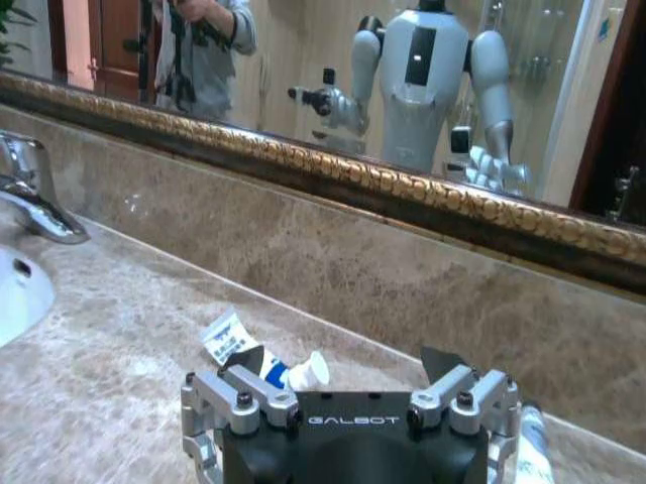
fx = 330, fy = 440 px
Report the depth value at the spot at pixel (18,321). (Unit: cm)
38.0
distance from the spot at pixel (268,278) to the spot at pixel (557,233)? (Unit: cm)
36.3
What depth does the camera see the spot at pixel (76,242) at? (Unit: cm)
53.9
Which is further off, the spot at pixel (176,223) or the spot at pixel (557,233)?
spot at pixel (176,223)
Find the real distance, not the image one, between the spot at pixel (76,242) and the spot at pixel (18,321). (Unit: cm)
18.3
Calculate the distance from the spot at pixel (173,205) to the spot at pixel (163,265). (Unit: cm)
7.6
